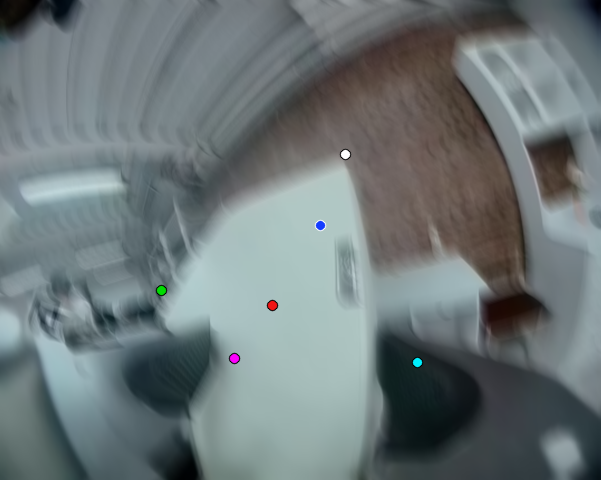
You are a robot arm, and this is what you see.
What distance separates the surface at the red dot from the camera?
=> 0.072 m
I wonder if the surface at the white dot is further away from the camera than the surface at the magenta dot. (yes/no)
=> Yes
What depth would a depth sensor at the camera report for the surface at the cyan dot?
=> 0.036 m
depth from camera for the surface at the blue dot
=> 0.098 m
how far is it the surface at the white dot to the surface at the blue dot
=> 1.373 m
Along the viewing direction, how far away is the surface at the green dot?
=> 3.269 m
